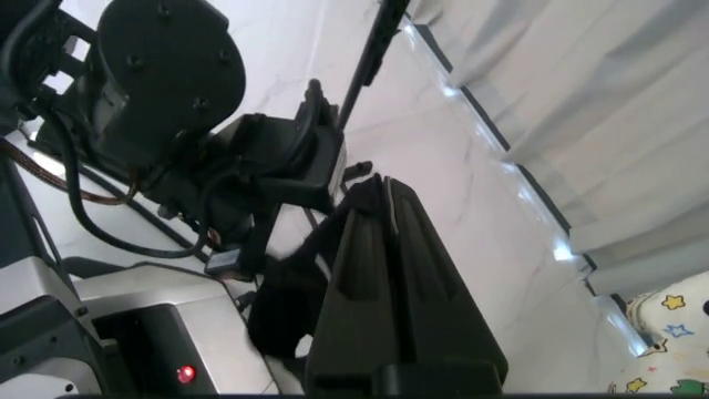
Depth check: is the surface at column 699, row 232 in front of the surface at column 497, row 132 from the camera's point of view? (Y/N)
=> Y.
How much distance separates the camera from the surface at column 654, row 165?
=> Looks like 104.0 centimetres.
Roughly how far is the surface at column 661, row 144 from the surface at column 497, row 132 in the actual scene?
=> They're about 52.3 centimetres apart.
How far would I have to move to get from the surface at column 628, row 223 to the surface at column 399, row 129 in a straight line?
=> Just about 79.8 centimetres.
What's the depth to the surface at column 661, row 144?
=> Maybe 100.9 centimetres.
distance from camera to the surface at column 505, row 283?
=> Depth: 114.6 centimetres.
Can you tell how far the surface at column 628, row 223 is from the camera?
=> Close to 110.6 centimetres.
How far into the scene is the surface at column 399, row 129, counting from the camera?
=> I'd estimate 131.2 centimetres.
